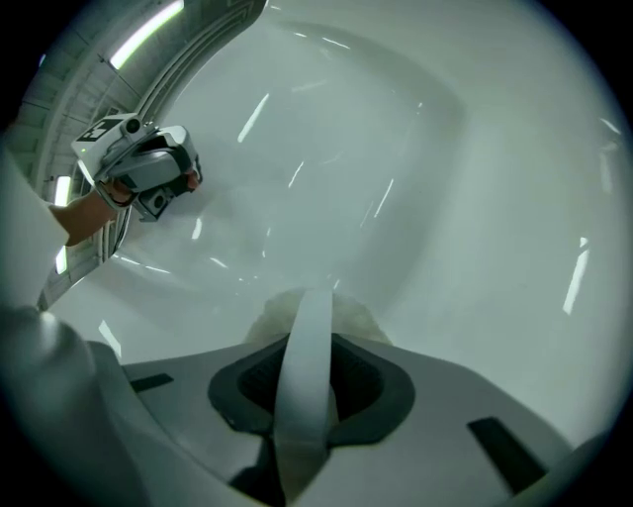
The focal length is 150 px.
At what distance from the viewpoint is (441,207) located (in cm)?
18.6

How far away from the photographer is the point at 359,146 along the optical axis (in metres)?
0.203

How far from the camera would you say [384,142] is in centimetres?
20.2

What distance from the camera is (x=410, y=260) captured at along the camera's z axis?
0.650ft

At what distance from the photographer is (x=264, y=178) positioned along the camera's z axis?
202 mm

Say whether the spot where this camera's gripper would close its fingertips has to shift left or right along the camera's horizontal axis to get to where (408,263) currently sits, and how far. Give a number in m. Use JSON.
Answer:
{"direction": "right", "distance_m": 0.141}

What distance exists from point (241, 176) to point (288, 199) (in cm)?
8.5

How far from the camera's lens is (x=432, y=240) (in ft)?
0.619

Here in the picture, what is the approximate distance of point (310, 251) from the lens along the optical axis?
0.219 m

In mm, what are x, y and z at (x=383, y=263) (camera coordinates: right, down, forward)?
(98, 7, 212)

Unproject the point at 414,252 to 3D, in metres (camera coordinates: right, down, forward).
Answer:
(0.144, -0.011, 0.197)

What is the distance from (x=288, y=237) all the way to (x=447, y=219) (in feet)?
0.797

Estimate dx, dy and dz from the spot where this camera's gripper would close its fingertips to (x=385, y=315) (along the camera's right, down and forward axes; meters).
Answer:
(0.105, 0.028, 0.091)

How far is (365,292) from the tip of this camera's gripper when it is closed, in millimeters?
133

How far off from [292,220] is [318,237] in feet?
0.152

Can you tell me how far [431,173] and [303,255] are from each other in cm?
25.6

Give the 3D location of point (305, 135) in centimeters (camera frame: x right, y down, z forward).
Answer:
(-1.9, -19.4, 19.5)

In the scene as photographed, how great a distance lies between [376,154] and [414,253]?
0.169m

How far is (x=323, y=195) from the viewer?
0.694 ft

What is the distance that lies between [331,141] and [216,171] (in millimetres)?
190

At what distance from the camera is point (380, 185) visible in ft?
0.696
